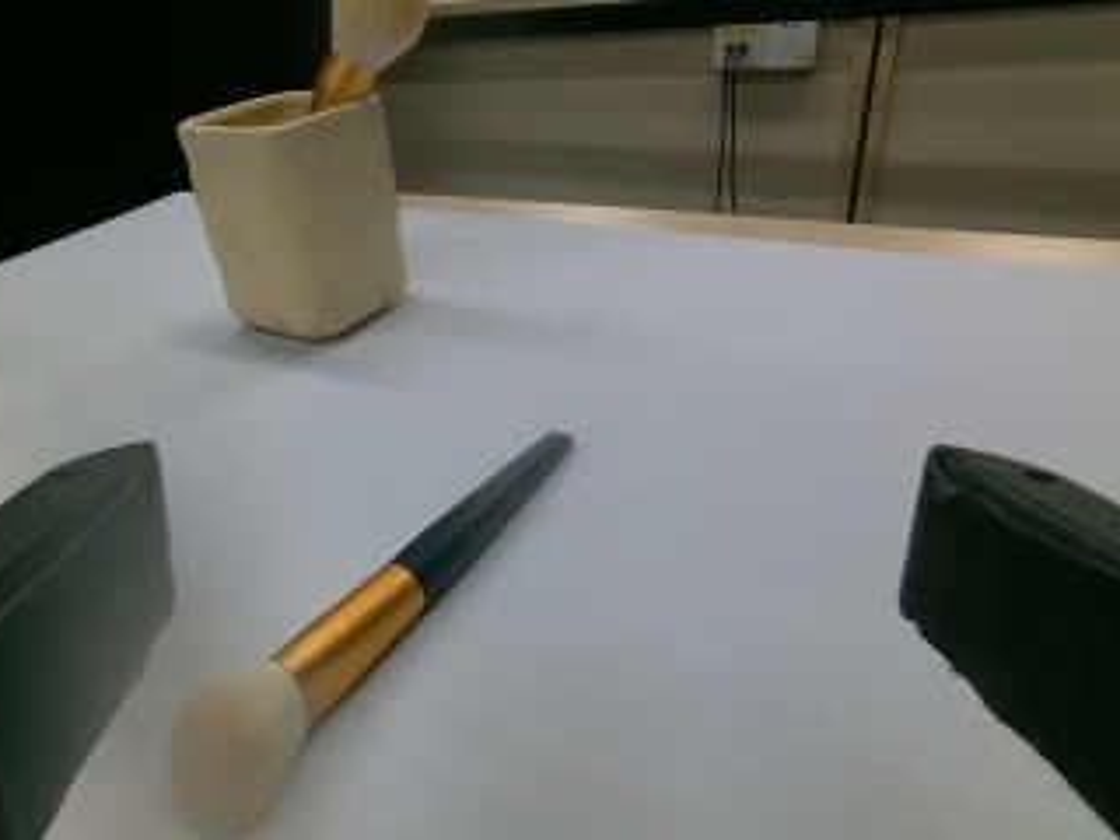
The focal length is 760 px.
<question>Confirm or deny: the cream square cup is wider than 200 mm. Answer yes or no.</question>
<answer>No</answer>
